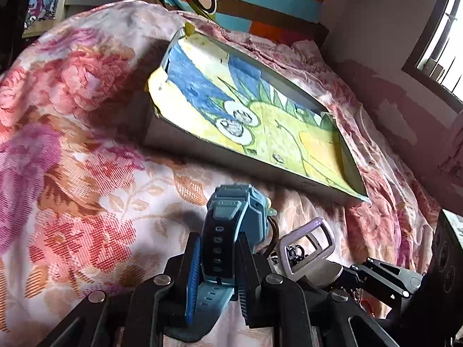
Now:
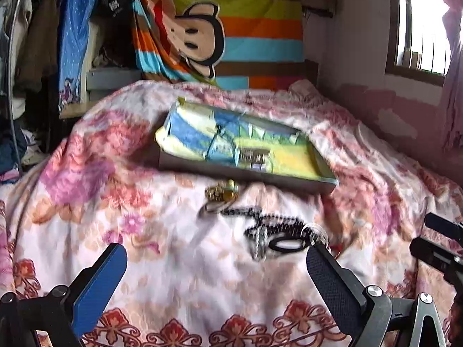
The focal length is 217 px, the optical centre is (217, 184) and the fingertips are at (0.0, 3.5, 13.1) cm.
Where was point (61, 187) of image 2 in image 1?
out of view
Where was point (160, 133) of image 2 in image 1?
[155, 78]
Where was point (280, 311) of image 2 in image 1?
out of view
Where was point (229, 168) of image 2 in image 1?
[256, 162]
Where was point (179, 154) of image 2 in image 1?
[183, 121]
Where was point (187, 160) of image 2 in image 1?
[196, 139]
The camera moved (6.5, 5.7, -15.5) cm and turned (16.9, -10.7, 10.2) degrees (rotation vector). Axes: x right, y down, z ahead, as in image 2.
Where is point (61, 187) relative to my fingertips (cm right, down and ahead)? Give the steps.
In image 1: out of view, so can't triangulate
Estimated depth ~ 24.1 cm
Right of the camera ~ -21.2 cm
Down from the camera ~ 0.4 cm
From the fingertips = (right, down, depth) - fingertips = (-21.2, 0.4, 24.1) - (0.0, 3.5, 13.1) = (-21.2, -3.1, 11.0) cm
Between the fingers? no
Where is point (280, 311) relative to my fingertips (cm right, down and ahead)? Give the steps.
In image 1: out of view, so can't triangulate
Estimated depth ~ 14.5 cm
Right of the camera ~ 5.0 cm
Down from the camera ~ 10.1 cm
From the fingertips = (right, down, depth) - fingertips = (5.0, 10.1, 14.5) - (0.0, 3.5, 13.1) = (5.0, 6.6, 1.4) cm
Between the fingers? no
